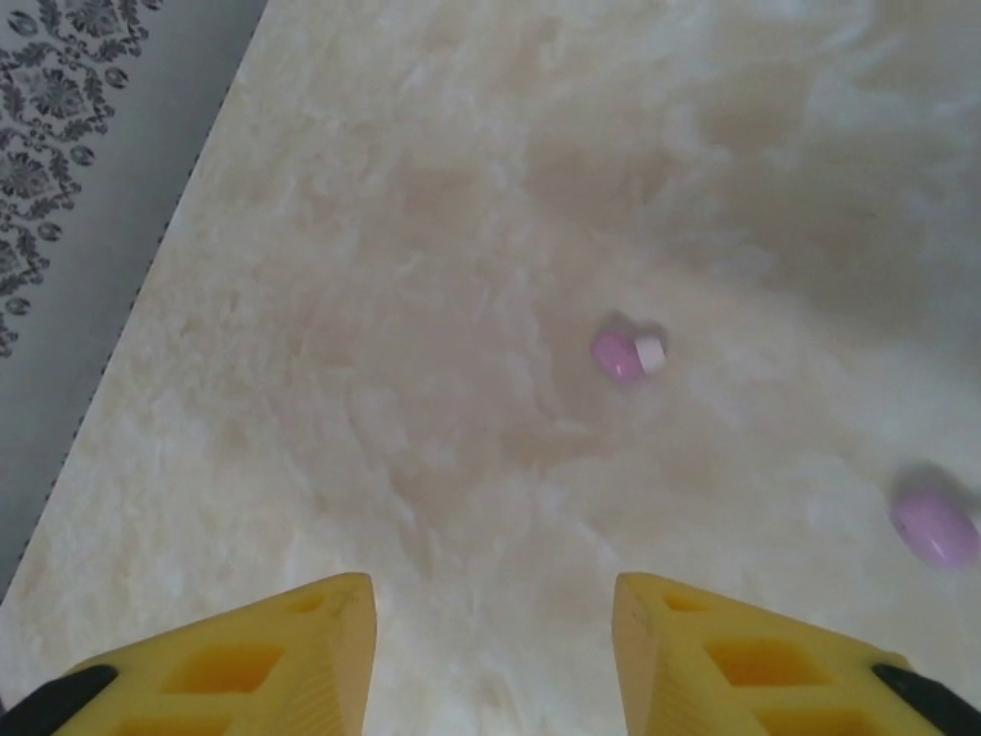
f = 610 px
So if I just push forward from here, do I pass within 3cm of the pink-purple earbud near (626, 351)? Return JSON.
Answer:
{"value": false}
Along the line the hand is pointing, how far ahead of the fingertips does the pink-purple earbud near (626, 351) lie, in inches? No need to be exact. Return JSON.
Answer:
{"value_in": 5}
